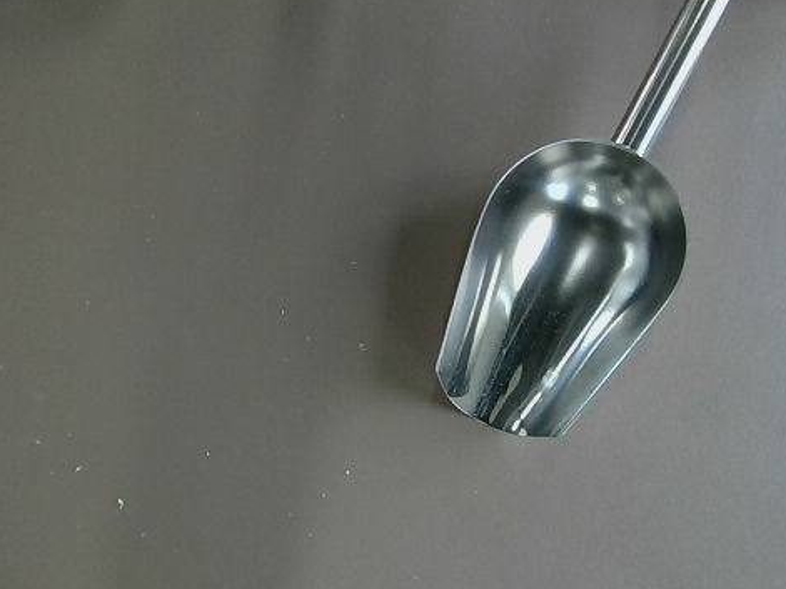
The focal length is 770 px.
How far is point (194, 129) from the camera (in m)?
0.400
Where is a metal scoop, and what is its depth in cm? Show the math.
Pixel: (574, 264)
Endpoints: (504, 429), (662, 45)
Apparent span = √((662 - 504)² + (429 - 45)²) = 415 px
True span ≈ 19.6 cm
Distance from the camera = focal length × true span / apparent span = 770 × 19.6 / 415 = 36.4 cm
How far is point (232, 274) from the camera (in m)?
0.394
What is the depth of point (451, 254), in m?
0.398
